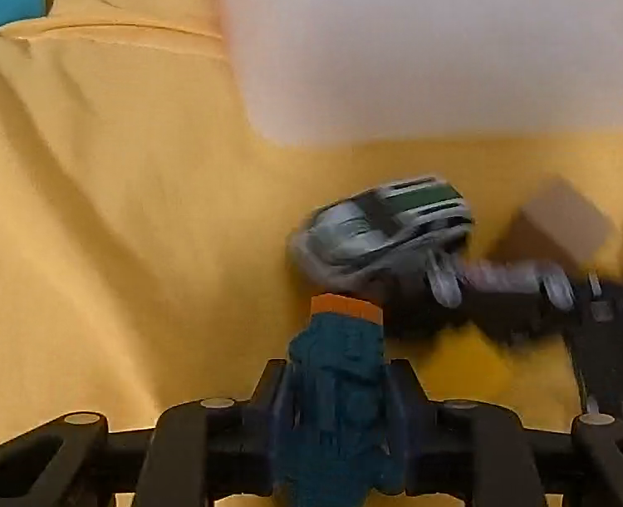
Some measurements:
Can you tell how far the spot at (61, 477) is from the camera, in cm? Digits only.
8
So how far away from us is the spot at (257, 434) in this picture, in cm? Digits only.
10
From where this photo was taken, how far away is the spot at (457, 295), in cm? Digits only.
17
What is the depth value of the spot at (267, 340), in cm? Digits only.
18
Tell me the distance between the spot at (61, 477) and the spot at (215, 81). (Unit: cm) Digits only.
18
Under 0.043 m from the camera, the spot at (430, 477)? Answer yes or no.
No
